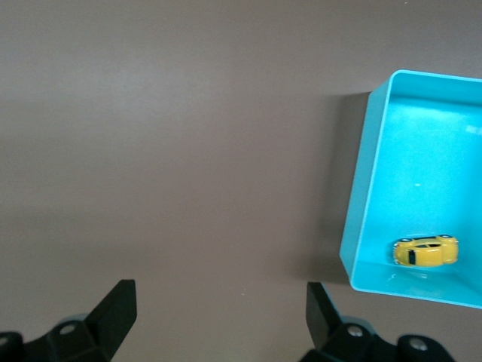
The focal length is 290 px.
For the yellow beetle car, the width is 5.0 centimetres.
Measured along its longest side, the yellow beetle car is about 10.5 centimetres.
